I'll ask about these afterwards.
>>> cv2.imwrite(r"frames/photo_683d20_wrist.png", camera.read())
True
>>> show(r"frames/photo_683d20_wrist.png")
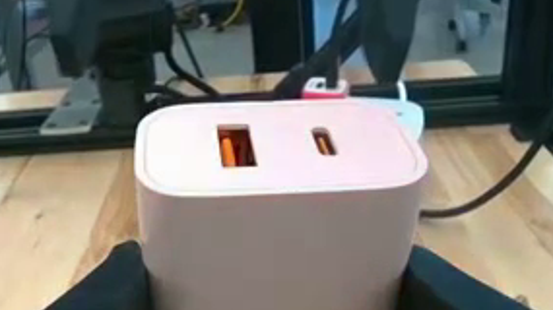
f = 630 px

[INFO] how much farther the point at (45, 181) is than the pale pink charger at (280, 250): 43.0 cm
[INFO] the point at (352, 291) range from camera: 9.6 cm
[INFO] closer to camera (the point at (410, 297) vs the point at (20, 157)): The point at (410, 297)
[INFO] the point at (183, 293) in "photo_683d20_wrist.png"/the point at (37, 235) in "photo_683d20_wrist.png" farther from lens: The point at (37, 235) in "photo_683d20_wrist.png"
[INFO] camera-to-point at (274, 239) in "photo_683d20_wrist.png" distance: 9.1 cm
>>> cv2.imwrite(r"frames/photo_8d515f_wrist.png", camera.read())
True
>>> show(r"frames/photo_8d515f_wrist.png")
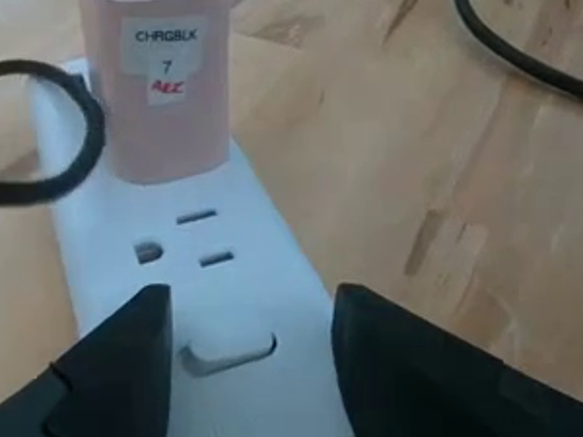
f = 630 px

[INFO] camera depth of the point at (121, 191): 13.5 cm
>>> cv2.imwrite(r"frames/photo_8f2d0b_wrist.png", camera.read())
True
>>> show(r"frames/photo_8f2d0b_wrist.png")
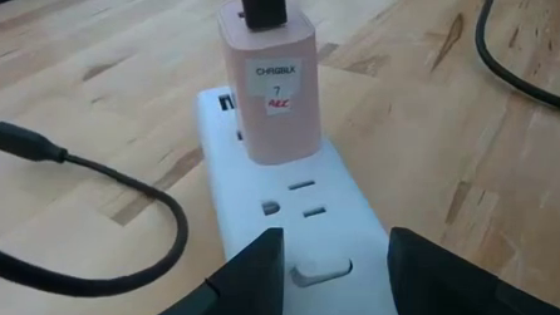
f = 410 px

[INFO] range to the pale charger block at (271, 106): 12.8 cm
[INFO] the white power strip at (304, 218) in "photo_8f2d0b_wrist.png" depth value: 12.1 cm
